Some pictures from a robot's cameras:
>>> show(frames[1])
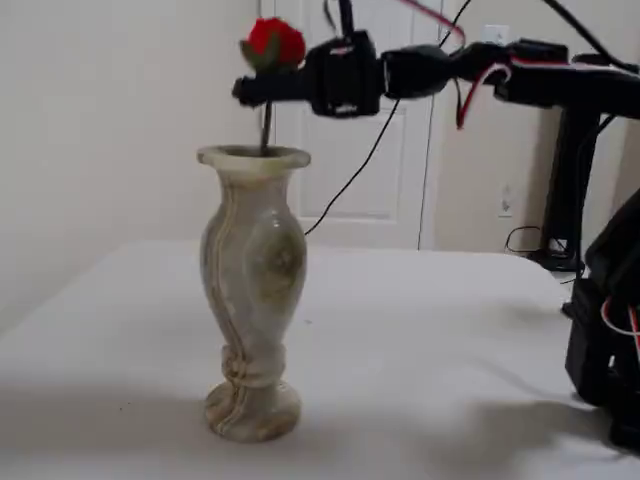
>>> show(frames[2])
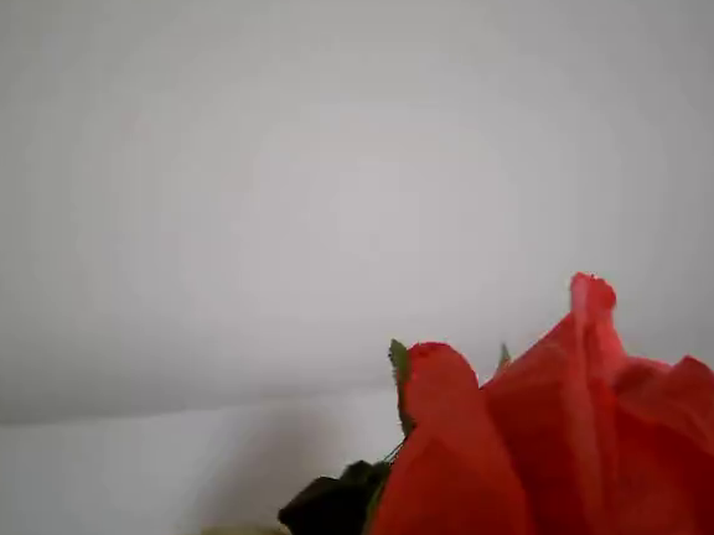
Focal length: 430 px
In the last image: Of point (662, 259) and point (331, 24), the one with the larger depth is point (662, 259).
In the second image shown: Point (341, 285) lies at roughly 459 mm from the camera.
